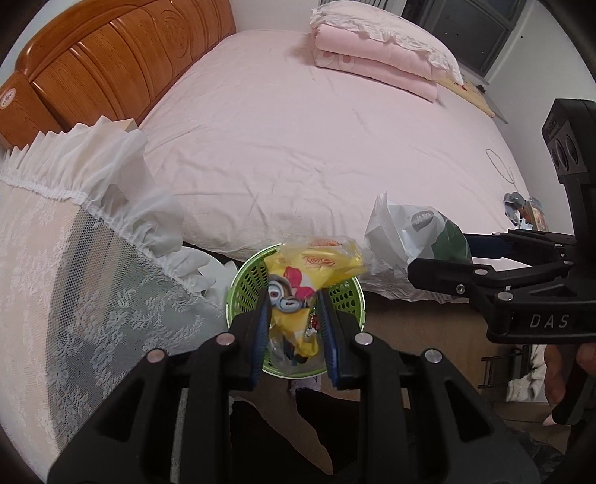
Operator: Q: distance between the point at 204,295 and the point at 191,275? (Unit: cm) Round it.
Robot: 7
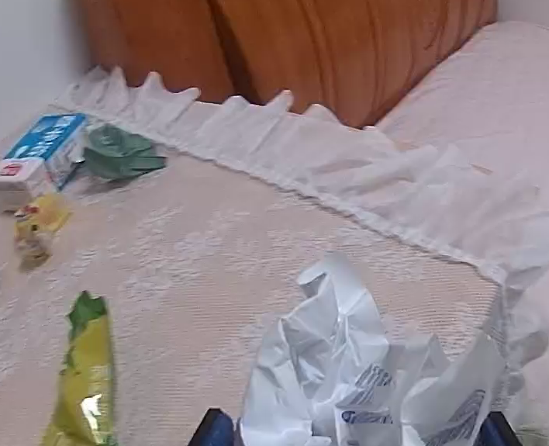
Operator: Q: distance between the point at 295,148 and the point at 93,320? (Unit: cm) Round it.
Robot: 22
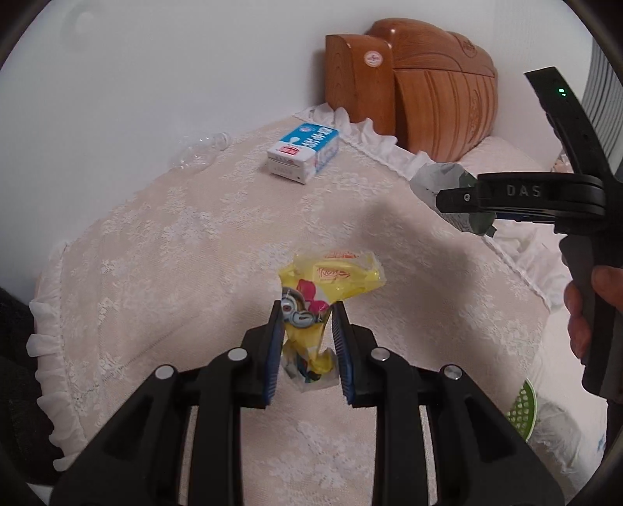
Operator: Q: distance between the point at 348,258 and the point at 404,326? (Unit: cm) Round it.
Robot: 13
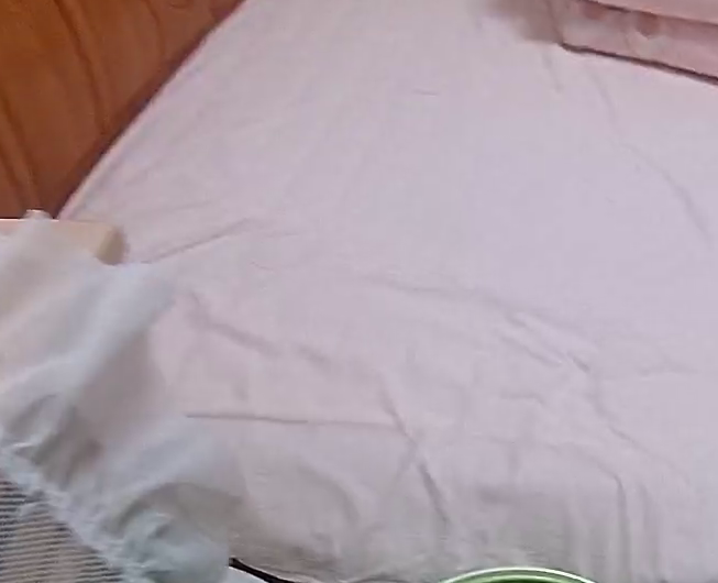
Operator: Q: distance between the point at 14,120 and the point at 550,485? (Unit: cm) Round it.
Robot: 69
